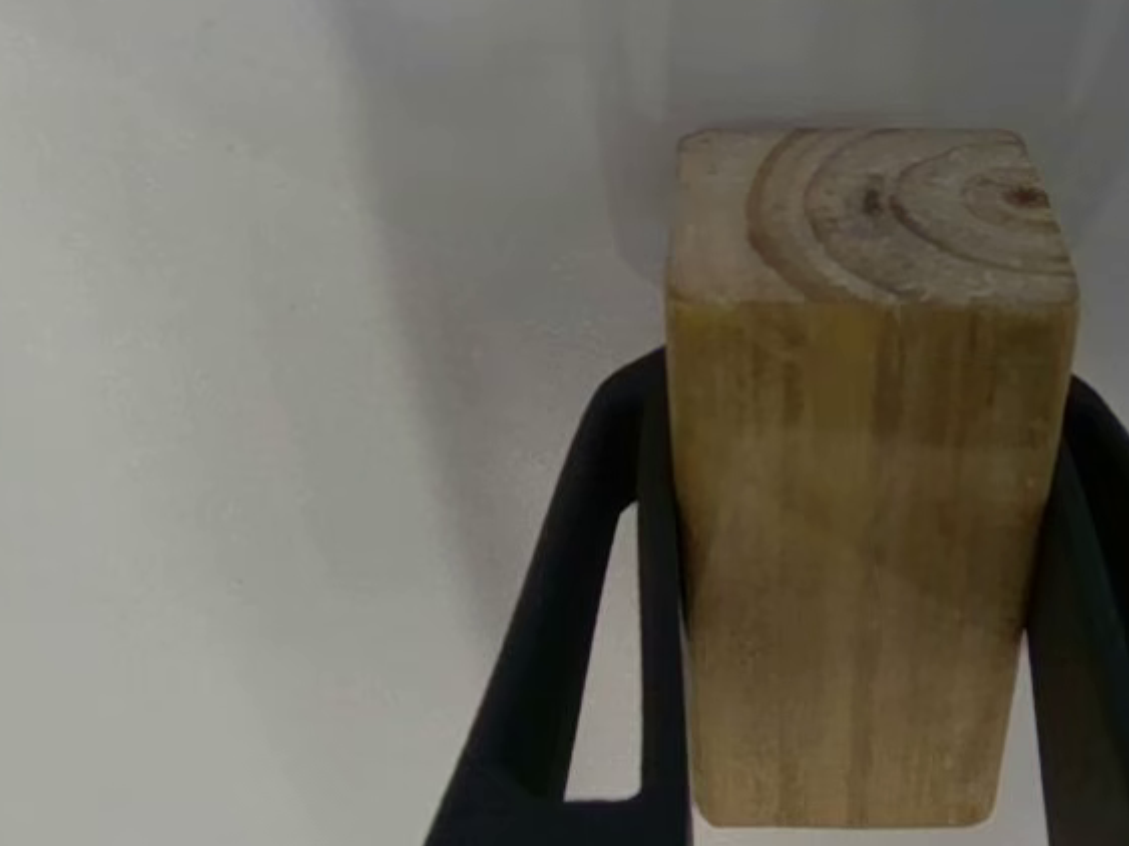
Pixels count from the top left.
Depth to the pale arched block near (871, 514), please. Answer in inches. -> 3.9 inches
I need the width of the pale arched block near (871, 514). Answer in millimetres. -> 28 millimetres
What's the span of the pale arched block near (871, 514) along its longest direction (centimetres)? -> 6.3 centimetres
